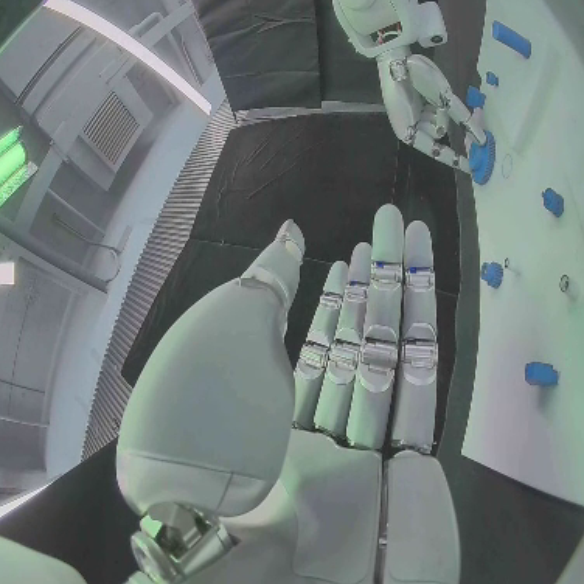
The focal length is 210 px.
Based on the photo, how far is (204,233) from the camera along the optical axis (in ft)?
3.459

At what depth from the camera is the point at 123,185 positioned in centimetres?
168.5

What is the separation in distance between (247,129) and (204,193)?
1.465 feet

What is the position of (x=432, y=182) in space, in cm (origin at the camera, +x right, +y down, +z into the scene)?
(60.6, -37.7, 75.6)

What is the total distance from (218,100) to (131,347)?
1.917 meters

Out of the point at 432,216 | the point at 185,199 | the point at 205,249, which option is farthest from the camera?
the point at 185,199

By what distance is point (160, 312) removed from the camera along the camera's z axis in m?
0.989

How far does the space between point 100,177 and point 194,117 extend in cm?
107.0

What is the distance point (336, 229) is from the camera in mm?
829

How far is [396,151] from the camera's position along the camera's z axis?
2.808 feet

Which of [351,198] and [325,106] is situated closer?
[351,198]

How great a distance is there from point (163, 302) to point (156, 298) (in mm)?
83

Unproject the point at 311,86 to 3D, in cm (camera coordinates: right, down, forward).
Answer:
(13.4, -96.0, 101.8)

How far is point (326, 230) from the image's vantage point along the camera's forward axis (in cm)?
83.9

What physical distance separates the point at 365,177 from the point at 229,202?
0.686 meters

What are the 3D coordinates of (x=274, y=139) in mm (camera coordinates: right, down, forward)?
(-90, -712, 1102)

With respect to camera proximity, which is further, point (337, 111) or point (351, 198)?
point (337, 111)

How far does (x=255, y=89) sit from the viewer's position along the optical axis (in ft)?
3.555

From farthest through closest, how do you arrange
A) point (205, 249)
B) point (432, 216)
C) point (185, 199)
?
point (185, 199), point (205, 249), point (432, 216)

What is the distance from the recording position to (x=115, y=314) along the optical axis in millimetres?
1176

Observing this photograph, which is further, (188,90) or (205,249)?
(188,90)

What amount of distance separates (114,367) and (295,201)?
4.587 feet

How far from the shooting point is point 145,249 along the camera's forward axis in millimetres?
1262
